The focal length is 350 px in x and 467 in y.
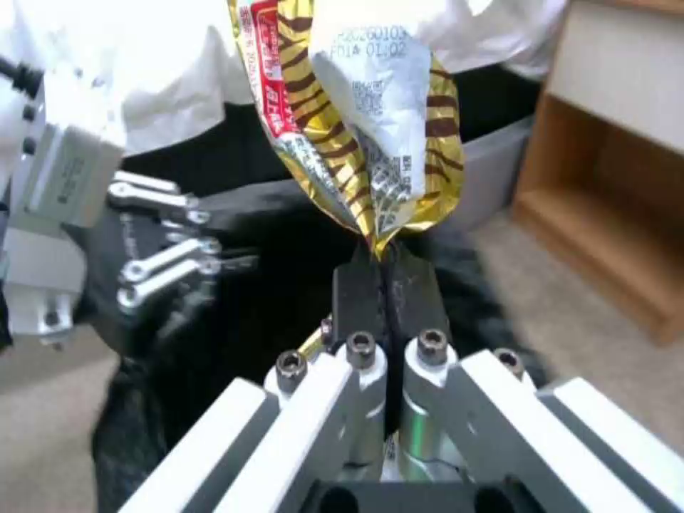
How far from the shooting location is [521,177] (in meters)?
0.891

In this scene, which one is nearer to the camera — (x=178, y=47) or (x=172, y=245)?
(x=172, y=245)

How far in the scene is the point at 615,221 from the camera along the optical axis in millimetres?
834

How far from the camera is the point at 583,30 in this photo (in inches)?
27.10

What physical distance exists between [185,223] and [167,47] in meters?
0.323

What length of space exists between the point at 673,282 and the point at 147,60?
986mm

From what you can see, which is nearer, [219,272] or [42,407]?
[219,272]

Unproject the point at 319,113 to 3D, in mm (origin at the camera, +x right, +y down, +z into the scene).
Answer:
(-8, -38, 120)

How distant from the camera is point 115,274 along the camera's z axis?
0.179 meters

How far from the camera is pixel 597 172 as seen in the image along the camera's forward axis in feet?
3.256

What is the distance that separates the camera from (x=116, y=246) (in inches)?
7.29

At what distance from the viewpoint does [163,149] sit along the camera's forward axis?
0.569 meters

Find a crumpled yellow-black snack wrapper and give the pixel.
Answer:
[371, 107]

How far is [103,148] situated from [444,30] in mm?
616

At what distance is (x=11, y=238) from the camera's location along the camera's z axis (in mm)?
154

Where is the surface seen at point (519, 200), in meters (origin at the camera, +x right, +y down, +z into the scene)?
(0.472, -0.117, 0.924)

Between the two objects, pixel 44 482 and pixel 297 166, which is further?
pixel 44 482

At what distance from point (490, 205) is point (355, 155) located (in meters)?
0.895
